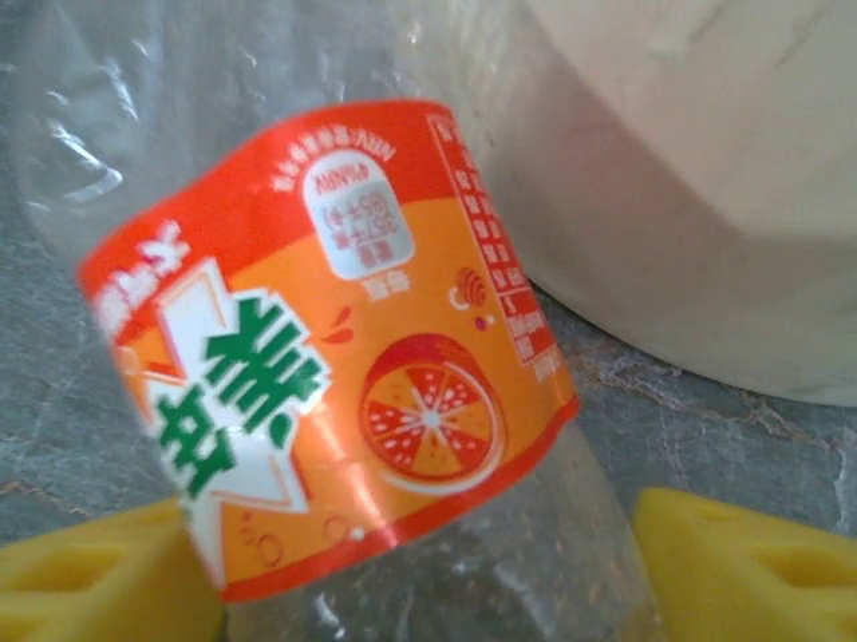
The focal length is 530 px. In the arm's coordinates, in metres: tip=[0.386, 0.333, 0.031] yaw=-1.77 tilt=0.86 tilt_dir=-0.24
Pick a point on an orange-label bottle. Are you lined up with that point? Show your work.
Orange-label bottle: at (326, 328)
Where the gripper would land if lowered vertically: (436, 513)
Error right in the image ≈ -0.013 m
Error up in the image ≈ 0.016 m
Image right, in the arm's axes = (cos(yaw), sin(yaw)) = (cos(-1.77), sin(-1.77)) = (-0.198, -0.980)
Image up, in the arm's axes = (-sin(yaw), cos(yaw)) = (0.980, -0.198)
Move = error right × image right + error up × image up = -0.013 × (-0.198, -0.980) + 0.016 × (0.980, -0.198) = (0.018, 0.010) m
Goal = tip + move = (0.386, 0.333) + (0.018, 0.010) = (0.404, 0.343) m
Length of the move = √(0.018² + 0.010²) = 0.021 m
Lined up (within 0.02 m)? 0.021 ≥ 0.02, so no
